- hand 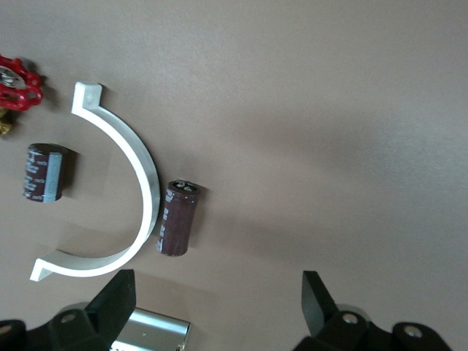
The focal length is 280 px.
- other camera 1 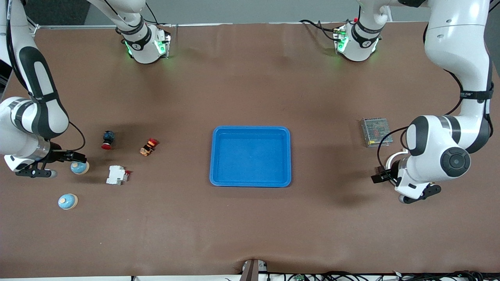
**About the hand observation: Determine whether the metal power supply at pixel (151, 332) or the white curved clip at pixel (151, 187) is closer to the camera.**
The white curved clip is nearer the lens.

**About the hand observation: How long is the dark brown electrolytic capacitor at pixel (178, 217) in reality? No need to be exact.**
About 7 centimetres.

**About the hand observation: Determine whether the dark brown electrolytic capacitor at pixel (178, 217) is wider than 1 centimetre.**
Yes.

